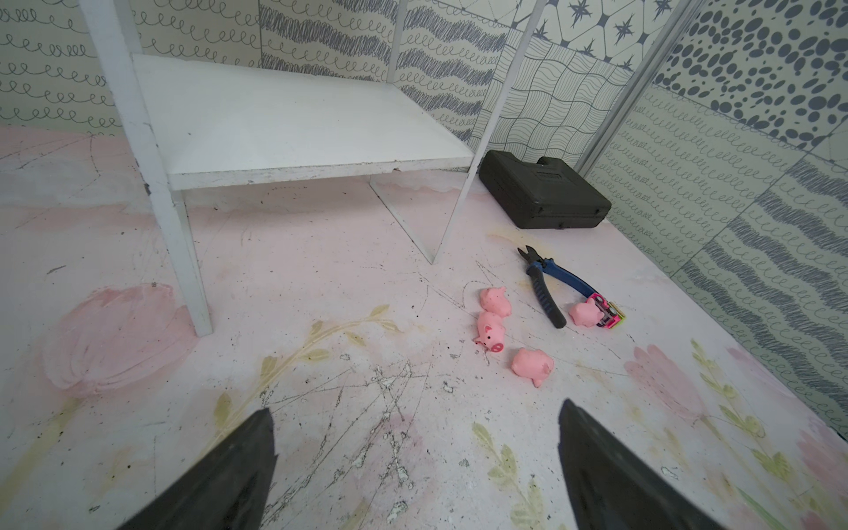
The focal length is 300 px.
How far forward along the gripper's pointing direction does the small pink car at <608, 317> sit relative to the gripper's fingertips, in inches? 11.4in
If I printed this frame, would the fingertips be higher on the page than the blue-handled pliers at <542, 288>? Nope
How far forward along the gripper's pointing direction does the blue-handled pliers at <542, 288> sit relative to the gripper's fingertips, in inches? 12.4in
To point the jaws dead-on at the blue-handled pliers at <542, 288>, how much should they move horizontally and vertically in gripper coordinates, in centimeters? 18.6cm right and 15.1cm down
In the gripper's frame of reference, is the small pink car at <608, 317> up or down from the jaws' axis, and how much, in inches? 7.2in down
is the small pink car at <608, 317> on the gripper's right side Yep
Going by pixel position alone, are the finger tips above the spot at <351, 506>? Yep
